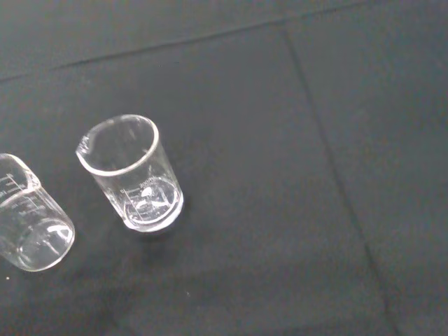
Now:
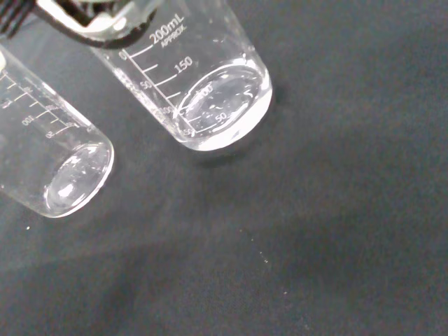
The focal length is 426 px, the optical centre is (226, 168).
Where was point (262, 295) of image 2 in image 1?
[187, 310]
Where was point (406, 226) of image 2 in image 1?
[249, 276]
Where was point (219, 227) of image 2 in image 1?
[159, 277]
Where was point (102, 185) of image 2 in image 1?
[68, 250]
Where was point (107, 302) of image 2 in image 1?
[92, 322]
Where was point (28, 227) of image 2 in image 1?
[8, 278]
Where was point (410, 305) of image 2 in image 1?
[251, 309]
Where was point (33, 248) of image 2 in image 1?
[17, 292]
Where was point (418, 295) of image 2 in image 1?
[254, 304]
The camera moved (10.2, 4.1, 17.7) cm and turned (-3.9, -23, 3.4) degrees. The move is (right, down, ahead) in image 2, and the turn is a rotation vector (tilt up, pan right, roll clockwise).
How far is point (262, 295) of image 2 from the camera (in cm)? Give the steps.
Same point in image 1: (187, 310)
Lens distortion: small
Corrected for the turn = (187, 310) rotated by (3.9, 23, -3.4) degrees = (370, 281)
Disparity in x = 370 - 262 = 108 px
Pixels from centre = 370 - 226 = 144 px
Depth = (focal length * move right - pixels from centre * move ahead) / disparity = (426 * 10.2 - 144 * 17.7) / 108 = (4345.2 - 2548.8) / 108 = 1796.4 / 108 = 16.6 cm
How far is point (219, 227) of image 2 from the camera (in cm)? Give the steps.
Same point in image 1: (159, 277)
Lens distortion: small
Corrected for the turn = (159, 277) rotated by (3.9, 23, -3.4) degrees = (338, 247)
Disparity in x = 338 - 219 = 119 px
Pixels from centre = 338 - 226 = 112 px
Depth = (focal length * move right - pixels from centre * move ahead) / disparity = (426 * 10.2 - 112 * 17.7) / 119 = (4345.2 - 1982.4) / 119 = 2362.8 / 119 = 19.9 cm
